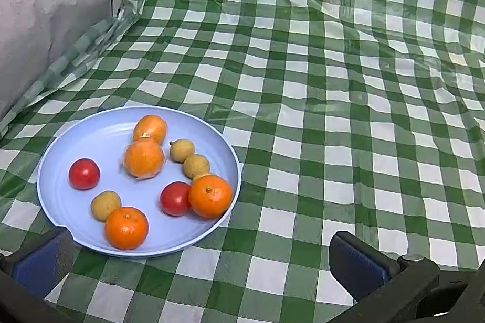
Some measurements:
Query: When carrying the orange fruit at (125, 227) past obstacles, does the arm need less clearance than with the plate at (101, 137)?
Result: Yes.
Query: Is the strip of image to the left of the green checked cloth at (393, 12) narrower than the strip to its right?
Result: No.
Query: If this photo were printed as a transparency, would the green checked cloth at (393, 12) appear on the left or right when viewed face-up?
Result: Right.
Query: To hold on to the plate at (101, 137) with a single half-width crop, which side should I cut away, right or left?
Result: Right.
